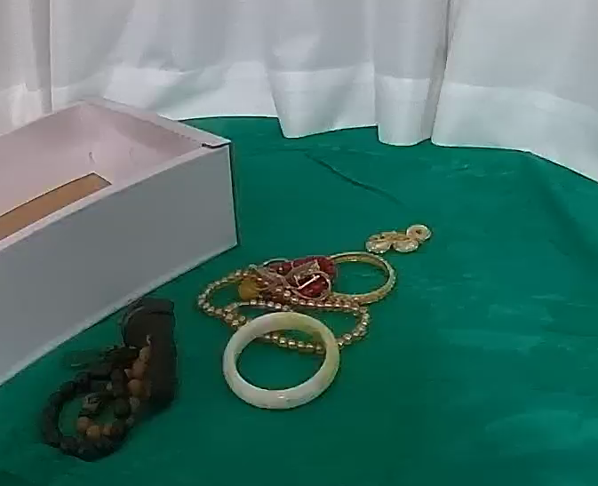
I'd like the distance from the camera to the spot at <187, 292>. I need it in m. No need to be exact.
0.44 meters
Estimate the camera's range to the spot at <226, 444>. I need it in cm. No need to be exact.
30 centimeters
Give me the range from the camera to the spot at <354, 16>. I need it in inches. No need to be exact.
26 inches
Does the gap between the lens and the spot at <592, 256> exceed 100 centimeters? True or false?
false
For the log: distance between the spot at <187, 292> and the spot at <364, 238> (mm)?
164 millimeters
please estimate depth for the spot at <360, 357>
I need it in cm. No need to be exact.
36 centimeters
